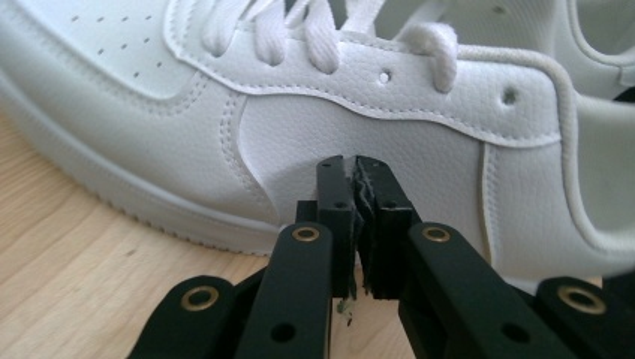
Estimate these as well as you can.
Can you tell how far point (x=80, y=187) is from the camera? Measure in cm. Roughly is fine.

It's roughly 13 cm from the lens.

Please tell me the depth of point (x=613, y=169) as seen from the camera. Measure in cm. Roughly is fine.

Looks like 10 cm.

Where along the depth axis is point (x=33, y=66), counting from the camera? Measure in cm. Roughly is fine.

It's roughly 10 cm from the lens.

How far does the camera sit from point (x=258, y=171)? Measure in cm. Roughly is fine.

The depth is 11 cm.

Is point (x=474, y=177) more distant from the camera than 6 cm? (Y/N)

Y

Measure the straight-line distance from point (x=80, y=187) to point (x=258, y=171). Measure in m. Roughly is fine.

Straight line: 0.08 m.

